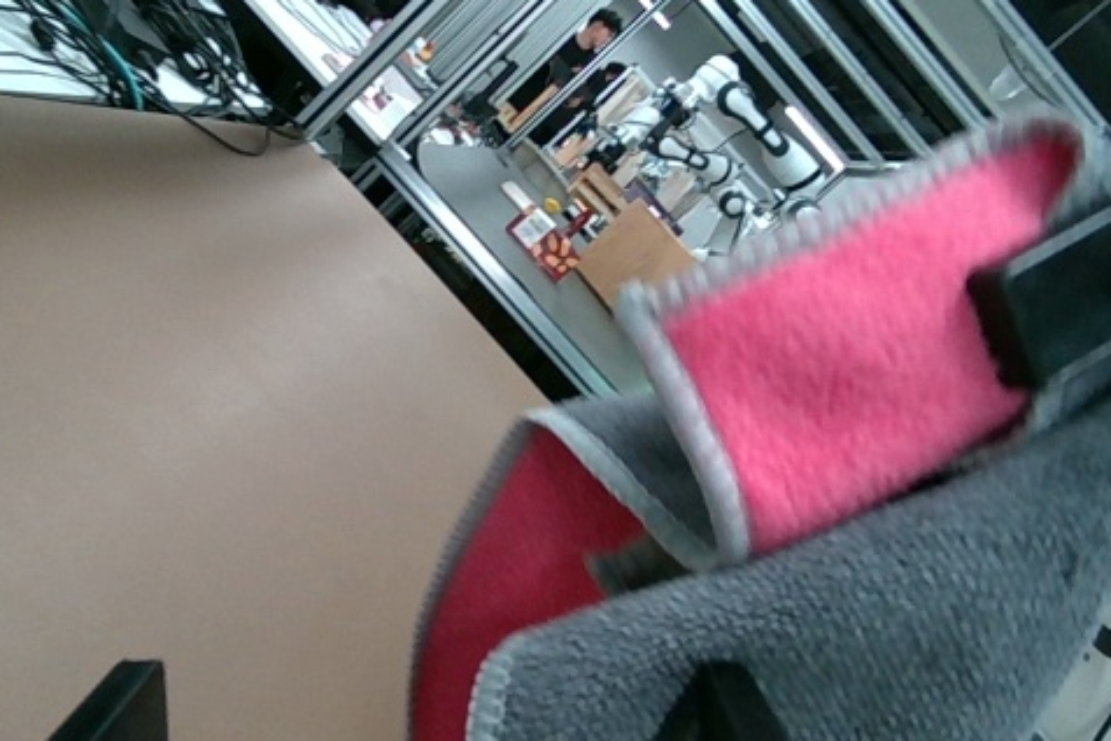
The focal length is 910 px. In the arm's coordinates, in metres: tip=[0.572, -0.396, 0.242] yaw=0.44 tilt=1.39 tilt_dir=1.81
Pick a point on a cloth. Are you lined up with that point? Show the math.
Cloth: at (762, 518)
Going straight down, the gripper lands at: (437, 682)
Offset right in the image ≈ 0.008 m
Offset up in the image ≈ -0.008 m (as if seen from straight overhead; perspective puts the point's pixel above the landing spot)
Image right, in the arm's axes = (cos(yaw), sin(yaw)) = (cos(0.44), sin(0.44)) = (0.905, 0.426)
Image up, in the arm's axes = (-sin(yaw), cos(yaw)) = (-0.426, 0.905)
Move = offset right × image right + offset up × image up = 0.008 × (0.905, 0.426) + (-0.008) × (-0.426, 0.905) = (0.011, -0.004) m
Target = tip + move = (0.572, -0.396) + (0.011, -0.004) = (0.583, -0.400) m
Length of the move = √(0.011² + (-0.004)²) = 0.012 m
Lined up (within 0.02 m)? 0.012 < 0.02, so yes
